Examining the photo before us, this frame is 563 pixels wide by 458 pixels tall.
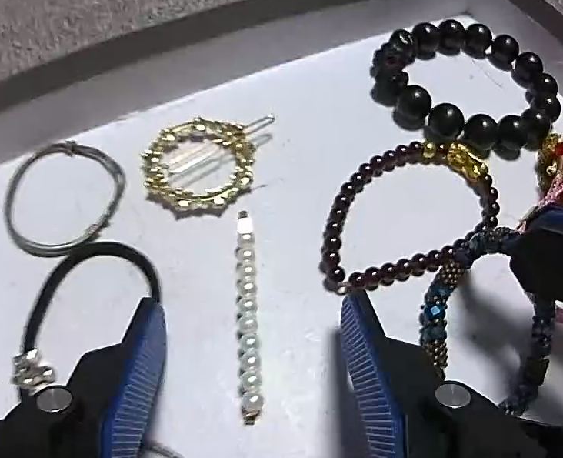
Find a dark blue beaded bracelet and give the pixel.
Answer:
(436, 306)

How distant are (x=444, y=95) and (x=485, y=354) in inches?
4.42

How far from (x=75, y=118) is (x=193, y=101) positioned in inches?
1.87

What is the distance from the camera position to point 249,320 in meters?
0.138

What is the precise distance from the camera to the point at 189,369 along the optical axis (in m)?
0.130

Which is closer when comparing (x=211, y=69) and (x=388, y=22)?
(x=211, y=69)

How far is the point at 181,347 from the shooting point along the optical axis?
0.134 m

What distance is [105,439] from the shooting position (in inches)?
2.84

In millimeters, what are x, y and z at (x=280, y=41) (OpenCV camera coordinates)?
(0, -78, 188)

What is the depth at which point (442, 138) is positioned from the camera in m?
0.178

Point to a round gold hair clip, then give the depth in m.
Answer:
(198, 168), 0.167 m

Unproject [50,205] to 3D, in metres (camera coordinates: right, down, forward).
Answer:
(-0.081, -0.007, 0.154)

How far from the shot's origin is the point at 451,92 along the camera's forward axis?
0.194 m

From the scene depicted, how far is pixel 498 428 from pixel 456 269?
0.078 meters

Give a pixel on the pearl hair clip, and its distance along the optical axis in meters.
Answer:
(248,322), 0.138 meters

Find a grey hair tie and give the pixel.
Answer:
[63, 198]

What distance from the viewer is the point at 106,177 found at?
16.2 cm

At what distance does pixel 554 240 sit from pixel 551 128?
0.099m

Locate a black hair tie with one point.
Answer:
[94,256]

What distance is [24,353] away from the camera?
0.409ft

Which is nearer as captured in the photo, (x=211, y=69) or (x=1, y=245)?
(x=1, y=245)
